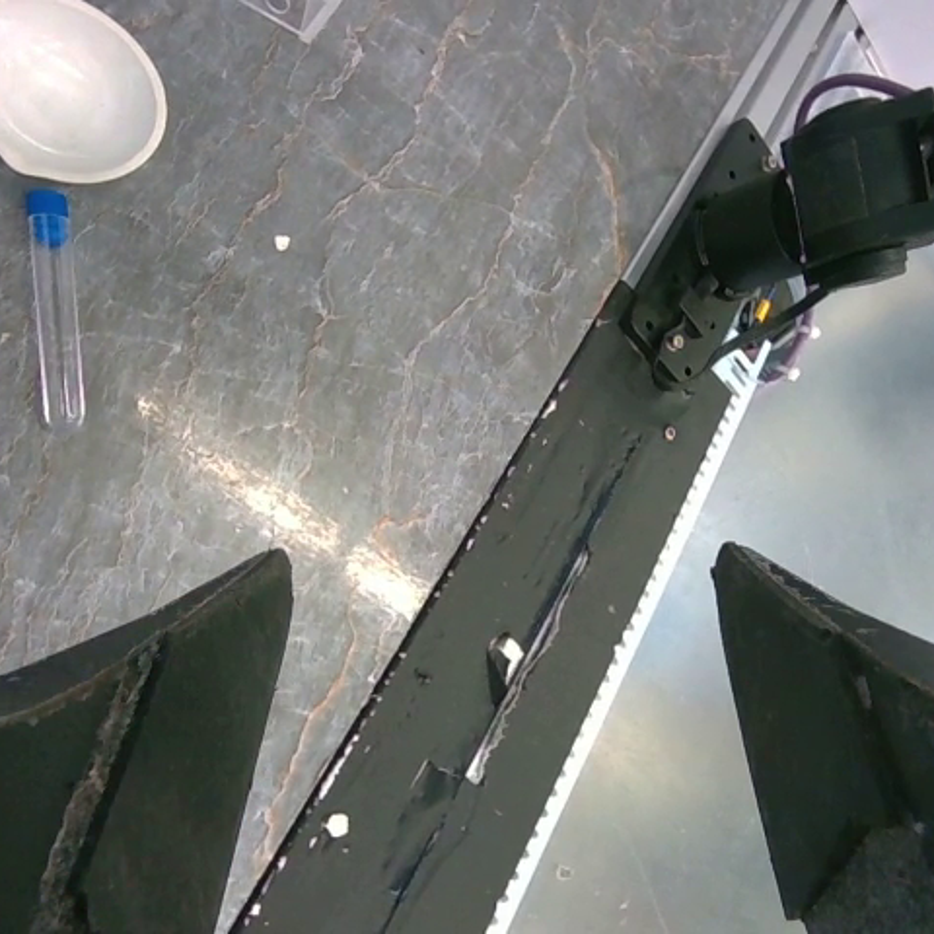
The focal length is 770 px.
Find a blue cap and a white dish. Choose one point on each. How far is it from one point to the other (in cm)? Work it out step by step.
Blue cap: pixel (43, 203), depth ~ 26.4 cm
White dish: pixel (53, 82), depth ~ 26.4 cm
Difference across the image ~ 4.2 cm
Depth difference = 26.4 - 26.4 = 0.0 cm
Total distance = sqrt(difference across the image**2 + depth difference**2) = sqrt(4.2**2 + 0.0**2) = 4.2 cm
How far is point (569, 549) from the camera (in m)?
0.41
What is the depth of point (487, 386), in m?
0.39
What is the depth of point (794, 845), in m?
0.11
